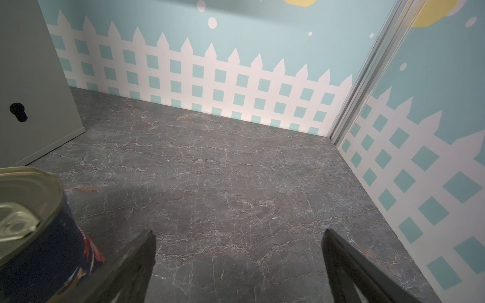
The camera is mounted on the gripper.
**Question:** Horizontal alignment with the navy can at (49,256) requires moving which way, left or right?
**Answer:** Left.

